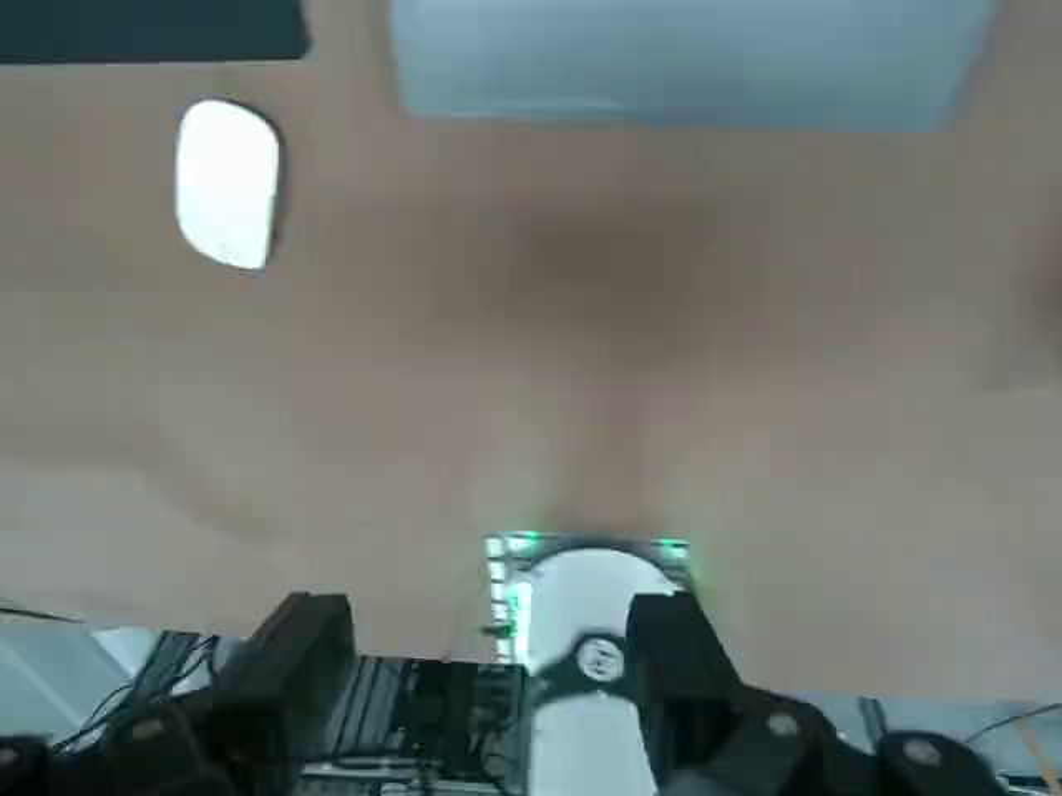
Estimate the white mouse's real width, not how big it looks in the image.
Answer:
2.6 in
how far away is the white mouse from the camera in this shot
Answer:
15.3 in
